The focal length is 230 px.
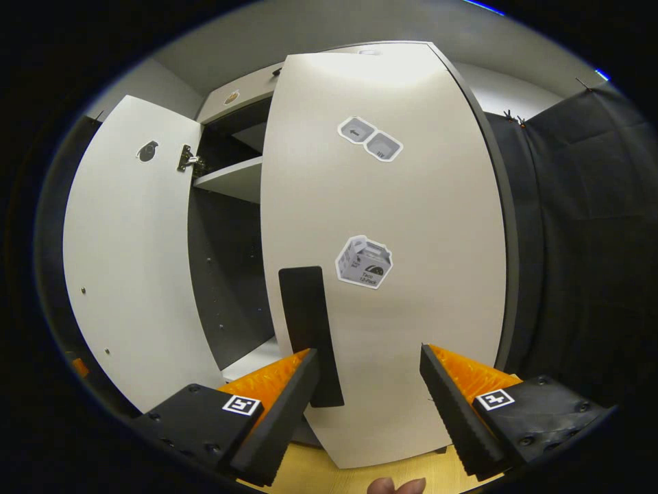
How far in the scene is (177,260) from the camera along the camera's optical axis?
0.314 metres

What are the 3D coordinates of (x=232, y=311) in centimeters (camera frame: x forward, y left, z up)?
(45.9, 22.9, -16.4)

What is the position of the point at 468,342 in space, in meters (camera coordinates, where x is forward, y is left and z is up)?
(0.198, -0.160, -0.129)

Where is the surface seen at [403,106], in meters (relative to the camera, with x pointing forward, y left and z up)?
(0.217, -0.086, 0.208)

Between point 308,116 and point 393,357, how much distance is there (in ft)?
1.129

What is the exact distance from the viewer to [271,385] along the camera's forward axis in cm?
9.2

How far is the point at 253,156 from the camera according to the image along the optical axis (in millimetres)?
581

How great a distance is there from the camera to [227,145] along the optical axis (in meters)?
0.448

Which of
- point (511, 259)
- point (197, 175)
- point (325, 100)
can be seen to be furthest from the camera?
point (197, 175)

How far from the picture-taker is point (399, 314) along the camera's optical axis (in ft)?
0.700

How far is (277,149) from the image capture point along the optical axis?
0.774 feet

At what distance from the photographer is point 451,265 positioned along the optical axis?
20.5 centimetres

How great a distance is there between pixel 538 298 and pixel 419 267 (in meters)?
1.052

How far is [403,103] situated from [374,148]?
95 mm

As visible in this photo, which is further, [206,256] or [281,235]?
[206,256]

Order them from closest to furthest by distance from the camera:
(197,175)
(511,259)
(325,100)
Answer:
(511,259) < (325,100) < (197,175)

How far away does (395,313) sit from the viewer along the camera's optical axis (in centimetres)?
21.4

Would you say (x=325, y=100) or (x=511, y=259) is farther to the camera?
(x=325, y=100)

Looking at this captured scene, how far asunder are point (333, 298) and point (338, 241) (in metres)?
0.067

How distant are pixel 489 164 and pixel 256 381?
32.1 centimetres

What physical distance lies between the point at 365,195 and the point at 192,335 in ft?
1.267

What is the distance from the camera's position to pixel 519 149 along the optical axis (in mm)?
702

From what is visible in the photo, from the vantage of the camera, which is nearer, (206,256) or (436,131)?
(436,131)
